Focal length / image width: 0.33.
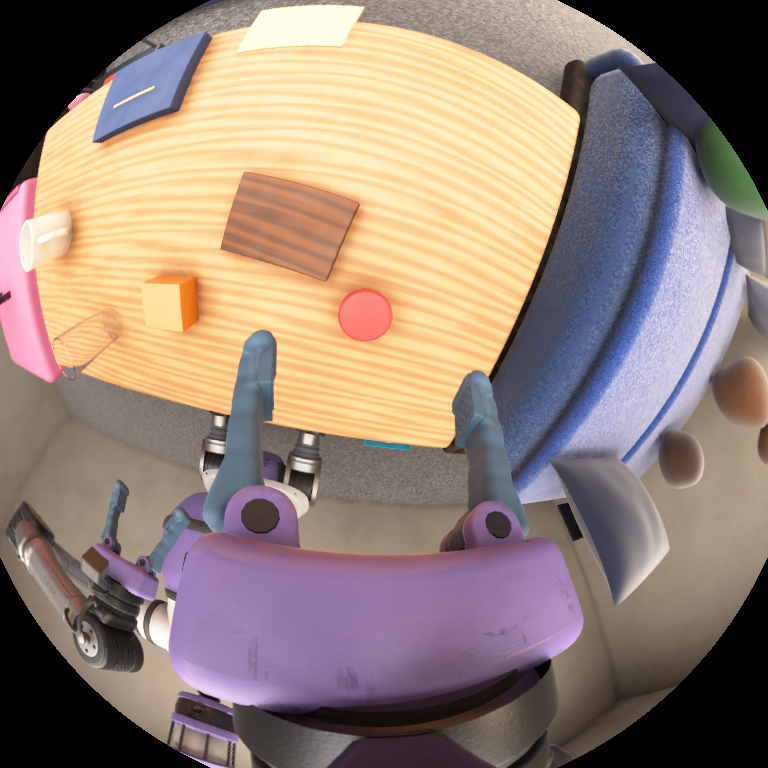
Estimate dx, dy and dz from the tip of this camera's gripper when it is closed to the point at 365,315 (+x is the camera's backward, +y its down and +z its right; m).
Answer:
(-0.113, -0.062, -0.012)

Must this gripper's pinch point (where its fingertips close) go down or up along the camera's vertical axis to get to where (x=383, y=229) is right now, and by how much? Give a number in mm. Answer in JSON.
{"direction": "up", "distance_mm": 153}

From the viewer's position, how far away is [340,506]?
178.0cm

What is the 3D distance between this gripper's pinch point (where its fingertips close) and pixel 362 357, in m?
0.184

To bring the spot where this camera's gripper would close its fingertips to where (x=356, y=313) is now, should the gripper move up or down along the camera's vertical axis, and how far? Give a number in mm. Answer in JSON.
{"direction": "up", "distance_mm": 64}

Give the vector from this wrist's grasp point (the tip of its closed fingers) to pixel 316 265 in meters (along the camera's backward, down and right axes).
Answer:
(-0.098, -0.114, -0.062)

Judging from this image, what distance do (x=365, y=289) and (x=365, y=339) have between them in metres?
0.053

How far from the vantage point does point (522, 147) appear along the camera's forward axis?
16.6 cm

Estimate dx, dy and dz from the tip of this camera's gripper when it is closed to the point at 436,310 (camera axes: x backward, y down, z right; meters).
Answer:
(-0.150, -0.080, 0.068)

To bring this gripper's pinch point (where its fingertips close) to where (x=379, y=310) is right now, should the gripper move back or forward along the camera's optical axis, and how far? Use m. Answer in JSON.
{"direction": "forward", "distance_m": 0.110}

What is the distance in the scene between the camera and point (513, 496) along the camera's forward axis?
73 millimetres

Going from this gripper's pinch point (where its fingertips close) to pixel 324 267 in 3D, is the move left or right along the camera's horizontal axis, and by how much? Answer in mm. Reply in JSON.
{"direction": "left", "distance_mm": 54}

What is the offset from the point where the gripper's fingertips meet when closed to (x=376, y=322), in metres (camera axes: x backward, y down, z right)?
(-0.118, -0.056, -0.001)

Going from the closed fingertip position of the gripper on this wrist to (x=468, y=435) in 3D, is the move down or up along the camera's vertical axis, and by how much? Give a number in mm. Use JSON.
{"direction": "down", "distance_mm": 31}

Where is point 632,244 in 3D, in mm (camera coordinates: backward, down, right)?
(-364, -370, 660)

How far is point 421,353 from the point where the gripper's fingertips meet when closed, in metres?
0.193

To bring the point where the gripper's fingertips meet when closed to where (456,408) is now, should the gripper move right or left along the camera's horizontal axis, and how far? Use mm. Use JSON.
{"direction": "right", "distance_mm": 48}

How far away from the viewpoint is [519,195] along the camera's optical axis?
20.3cm

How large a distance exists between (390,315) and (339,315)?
5.1 cm

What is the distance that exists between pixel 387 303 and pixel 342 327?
52 millimetres
